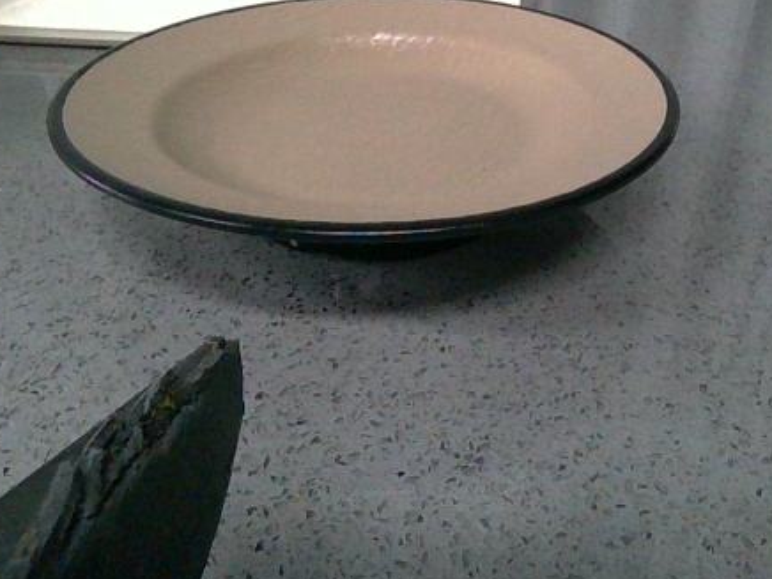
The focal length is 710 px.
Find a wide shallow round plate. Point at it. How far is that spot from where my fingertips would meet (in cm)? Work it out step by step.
Where the fingertips would meet: at (511, 360), depth ~ 10.0 cm
Wide shallow round plate: at (351, 117), depth ~ 30.8 cm
Ahead = object depth - fingertip depth = 30.8 - 10.0 = 20.8 cm
Right of the fingertips ~ -5.3 cm
Down from the fingertips ~ -5.9 cm
Total distance = sqrt(ahead**2 + right**2 + down**2) = sqrt(20.8**2 + (-5.3)**2 + (-5.9)**2) = 22.3 cm
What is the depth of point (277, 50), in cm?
32.4
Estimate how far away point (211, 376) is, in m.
0.088
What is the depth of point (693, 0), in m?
0.567
